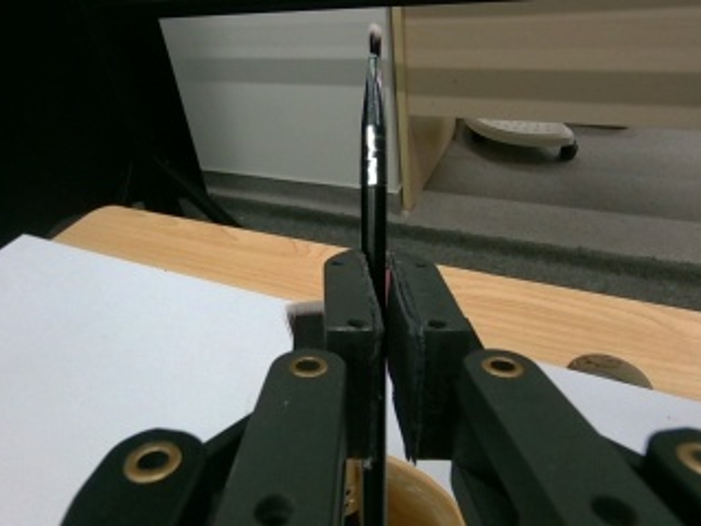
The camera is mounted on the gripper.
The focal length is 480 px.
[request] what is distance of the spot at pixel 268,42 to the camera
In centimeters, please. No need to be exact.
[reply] Close to 137 centimeters.
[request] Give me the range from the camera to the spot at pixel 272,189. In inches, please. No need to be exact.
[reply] That's 67 inches.
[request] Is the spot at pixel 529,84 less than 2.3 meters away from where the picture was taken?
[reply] yes
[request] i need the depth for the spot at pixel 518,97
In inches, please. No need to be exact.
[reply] Looks like 49 inches.
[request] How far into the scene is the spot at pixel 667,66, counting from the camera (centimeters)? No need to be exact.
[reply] Somewhere near 108 centimeters.
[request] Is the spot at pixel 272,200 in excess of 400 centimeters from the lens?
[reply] no
